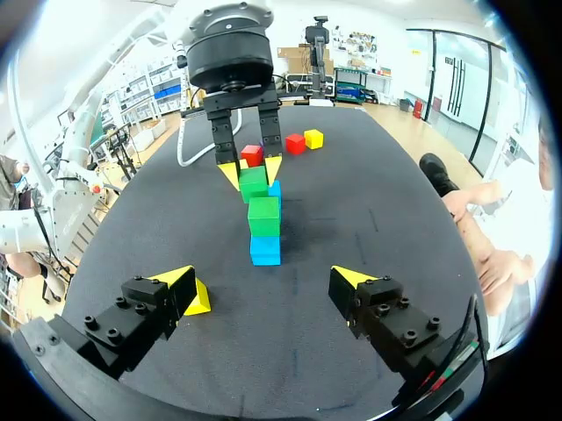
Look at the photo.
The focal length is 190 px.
In this image, the depth of the surface at (x=159, y=178) is roughly 350 millimetres.
The Euclidean distance from the surface at (x=310, y=88) to the surface at (x=398, y=276) measures 3715 millimetres.
From where the picture was taken, the surface at (x=147, y=117) is about 3502 millimetres away.
Of the surface at (x=398, y=276) and the surface at (x=188, y=157), nearest the camera position is the surface at (x=398, y=276).
Between the surface at (x=194, y=267) and the surface at (x=310, y=88), the lens is nearest to the surface at (x=194, y=267).
In camera coordinates, the surface at (x=264, y=216) has a depth of 175 millimetres.
